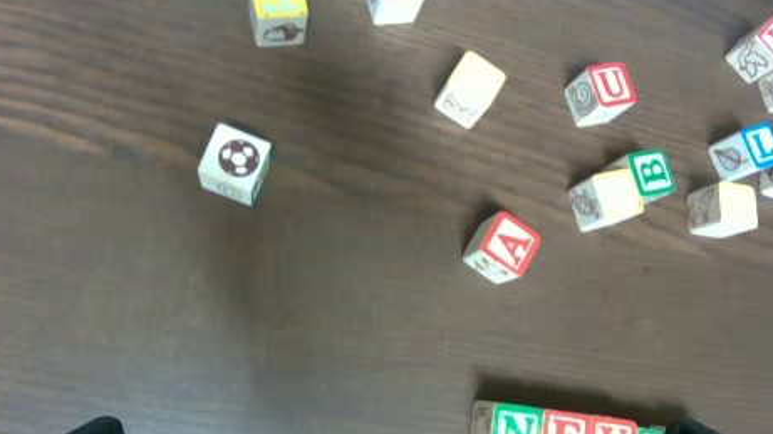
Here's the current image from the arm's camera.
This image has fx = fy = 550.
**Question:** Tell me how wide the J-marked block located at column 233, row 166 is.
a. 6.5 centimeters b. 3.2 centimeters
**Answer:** b

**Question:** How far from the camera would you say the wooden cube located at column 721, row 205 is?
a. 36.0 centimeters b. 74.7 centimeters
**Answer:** a

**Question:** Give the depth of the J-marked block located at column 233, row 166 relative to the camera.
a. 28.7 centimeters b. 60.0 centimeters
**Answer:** a

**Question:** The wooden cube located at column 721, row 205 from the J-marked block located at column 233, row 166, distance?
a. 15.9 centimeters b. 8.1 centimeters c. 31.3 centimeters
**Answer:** c

